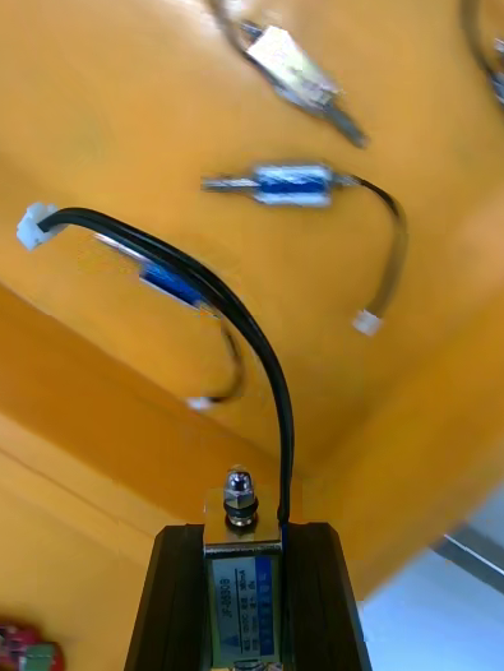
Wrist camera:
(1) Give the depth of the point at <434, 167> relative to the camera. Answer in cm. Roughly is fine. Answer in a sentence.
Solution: The range from the camera to the point at <434, 167> is 20 centimeters.
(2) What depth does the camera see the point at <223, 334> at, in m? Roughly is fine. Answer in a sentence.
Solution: The depth of the point at <223, 334> is 0.24 meters.
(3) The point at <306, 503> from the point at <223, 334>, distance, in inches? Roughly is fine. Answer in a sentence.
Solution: The Euclidean distance from the point at <306, 503> to the point at <223, 334> measures 4 inches.
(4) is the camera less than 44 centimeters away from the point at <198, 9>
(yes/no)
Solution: yes
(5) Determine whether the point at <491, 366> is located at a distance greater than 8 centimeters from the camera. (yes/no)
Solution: yes
